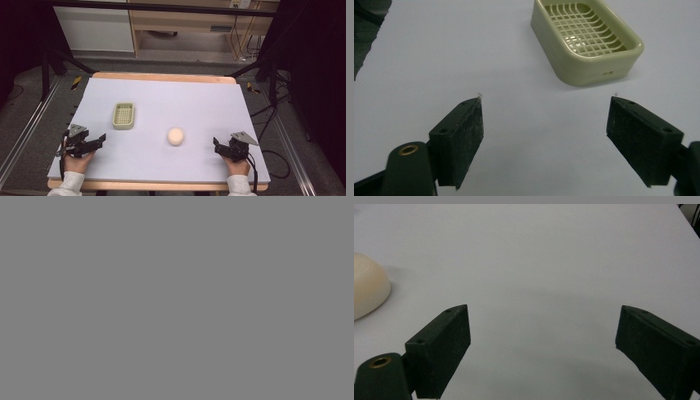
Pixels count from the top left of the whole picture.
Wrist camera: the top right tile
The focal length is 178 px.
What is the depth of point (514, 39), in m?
0.210
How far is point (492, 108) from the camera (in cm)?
15.5
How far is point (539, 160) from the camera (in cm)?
13.3
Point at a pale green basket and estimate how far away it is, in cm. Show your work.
Location: (585, 39)
Edge pixels: (540, 43), (643, 43)
Span in the image = 643 − 540 = 103 px
Actual span ≈ 10.3 cm
Distance from the camera = focal length × actual span / span in the image = 178 × 10.3 / 103 = 17.8 cm
